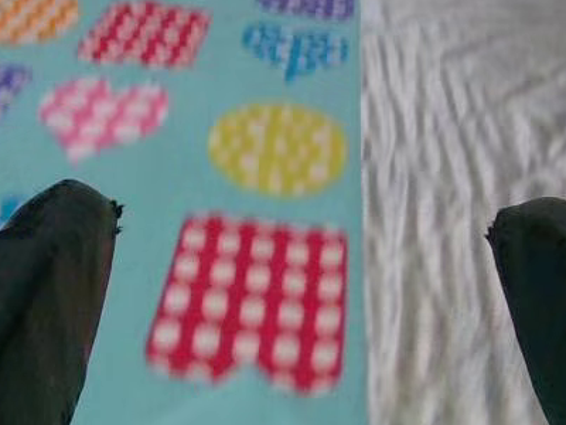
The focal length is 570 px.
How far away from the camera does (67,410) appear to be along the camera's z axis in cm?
8.3

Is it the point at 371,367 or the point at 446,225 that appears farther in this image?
the point at 446,225

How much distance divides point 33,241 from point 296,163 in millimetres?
454

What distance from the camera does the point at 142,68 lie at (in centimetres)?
59.7

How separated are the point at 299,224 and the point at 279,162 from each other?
0.08 metres

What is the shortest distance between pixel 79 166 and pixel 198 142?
10.7 centimetres

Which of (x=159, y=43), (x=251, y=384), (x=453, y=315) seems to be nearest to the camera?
(x=251, y=384)

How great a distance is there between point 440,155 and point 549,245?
49.4 cm

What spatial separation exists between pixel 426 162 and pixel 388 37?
234 millimetres

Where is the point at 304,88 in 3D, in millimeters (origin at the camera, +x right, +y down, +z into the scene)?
(23, -131, 608)

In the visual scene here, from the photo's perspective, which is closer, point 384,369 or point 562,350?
point 562,350

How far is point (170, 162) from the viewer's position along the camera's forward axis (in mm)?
503

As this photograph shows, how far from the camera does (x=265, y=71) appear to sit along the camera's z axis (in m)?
0.62

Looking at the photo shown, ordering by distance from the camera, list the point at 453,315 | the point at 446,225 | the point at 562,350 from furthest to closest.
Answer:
the point at 446,225 → the point at 453,315 → the point at 562,350

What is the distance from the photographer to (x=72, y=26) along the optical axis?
639 mm

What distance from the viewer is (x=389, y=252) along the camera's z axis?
467mm

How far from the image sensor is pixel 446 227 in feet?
1.62

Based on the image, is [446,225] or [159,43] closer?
[446,225]

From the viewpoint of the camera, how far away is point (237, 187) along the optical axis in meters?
0.49

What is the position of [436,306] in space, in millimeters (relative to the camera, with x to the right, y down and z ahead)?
(114, 69, 436)

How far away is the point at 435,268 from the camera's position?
0.46m

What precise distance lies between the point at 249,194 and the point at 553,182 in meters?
0.29

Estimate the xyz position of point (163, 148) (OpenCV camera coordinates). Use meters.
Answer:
(-0.108, -0.058, 0.514)
